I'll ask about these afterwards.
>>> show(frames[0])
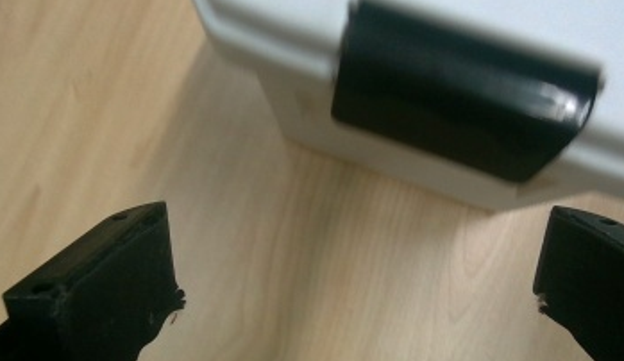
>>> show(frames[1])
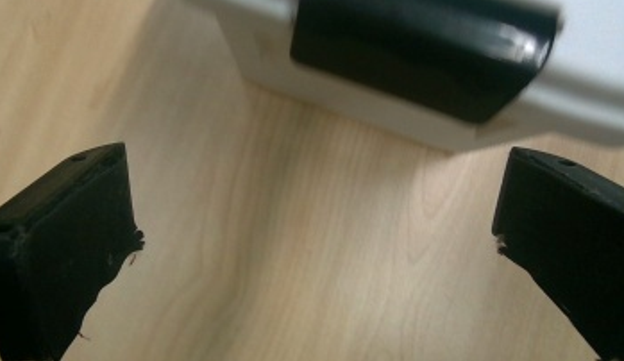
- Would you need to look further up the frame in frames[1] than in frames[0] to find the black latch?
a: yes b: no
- a
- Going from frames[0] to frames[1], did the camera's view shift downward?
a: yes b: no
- a
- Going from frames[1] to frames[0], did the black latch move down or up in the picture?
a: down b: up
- a
